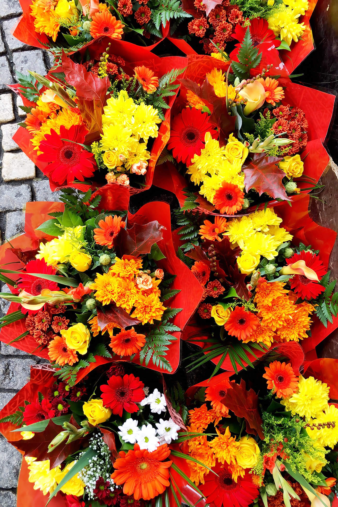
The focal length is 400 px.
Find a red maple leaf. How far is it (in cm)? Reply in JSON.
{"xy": [245, 406], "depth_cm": 73.8}
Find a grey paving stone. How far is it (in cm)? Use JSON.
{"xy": [29, 62], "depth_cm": 111.2}
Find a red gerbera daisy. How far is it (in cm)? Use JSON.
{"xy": [67, 155], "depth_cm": 74.7}
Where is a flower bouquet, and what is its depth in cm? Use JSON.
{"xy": [100, 117], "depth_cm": 74.0}
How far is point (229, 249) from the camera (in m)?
0.769
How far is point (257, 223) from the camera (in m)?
0.784
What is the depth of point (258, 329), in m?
0.768
